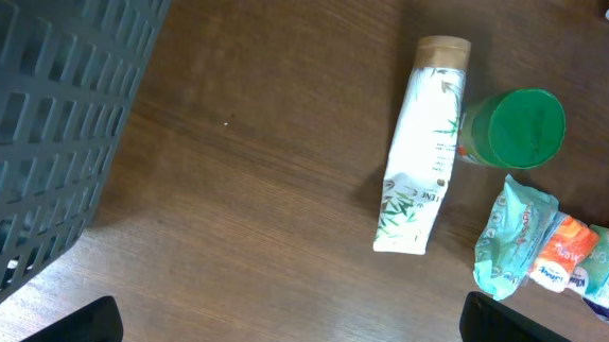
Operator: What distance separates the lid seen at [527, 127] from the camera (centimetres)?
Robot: 28.1 centimetres, roughly.
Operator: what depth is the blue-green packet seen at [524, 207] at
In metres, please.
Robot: The depth is 0.336 metres.
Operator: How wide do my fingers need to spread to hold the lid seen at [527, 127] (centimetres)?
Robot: It measures about 6.4 centimetres.
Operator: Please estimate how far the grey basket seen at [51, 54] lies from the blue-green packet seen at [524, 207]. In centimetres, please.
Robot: About 39.4 centimetres, straight-line.
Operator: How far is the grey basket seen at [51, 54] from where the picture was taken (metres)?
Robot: About 0.170 metres.
